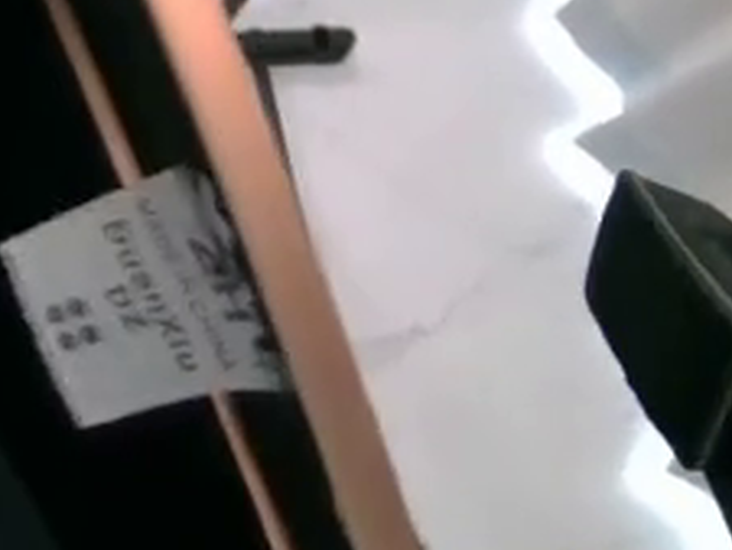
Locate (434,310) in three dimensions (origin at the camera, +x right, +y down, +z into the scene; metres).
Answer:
(0.071, 0.040, 1.276)

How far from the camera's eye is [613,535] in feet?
4.263

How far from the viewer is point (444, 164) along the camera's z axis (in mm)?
1331

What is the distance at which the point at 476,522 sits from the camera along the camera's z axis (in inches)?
48.53

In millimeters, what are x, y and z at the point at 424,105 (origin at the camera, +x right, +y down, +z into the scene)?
(65, -210, 1343)

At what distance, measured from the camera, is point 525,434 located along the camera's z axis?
1283mm

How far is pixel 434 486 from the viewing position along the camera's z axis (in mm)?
1221

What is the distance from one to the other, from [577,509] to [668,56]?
553 millimetres

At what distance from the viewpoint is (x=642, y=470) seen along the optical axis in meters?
1.335

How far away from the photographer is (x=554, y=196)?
138.7 cm

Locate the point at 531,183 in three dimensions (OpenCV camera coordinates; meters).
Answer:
(0.195, -0.114, 1.377)

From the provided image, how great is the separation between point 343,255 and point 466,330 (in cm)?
17.1

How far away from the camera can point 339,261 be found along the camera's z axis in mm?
1236

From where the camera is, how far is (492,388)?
128.0cm
